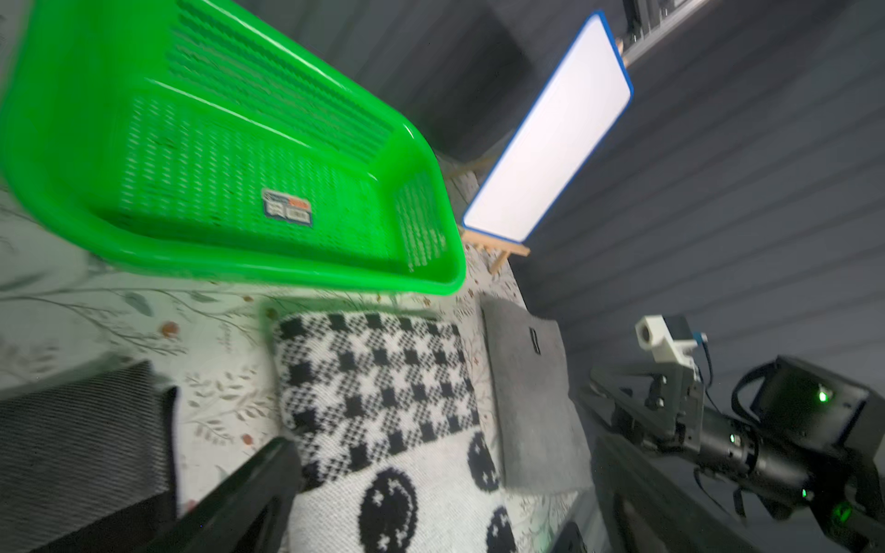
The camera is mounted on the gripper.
remaining end effector advance to the green basket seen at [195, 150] ... 10 inches
offset from gripper axis to the green basket ... left: 10 inches, up: 2 inches
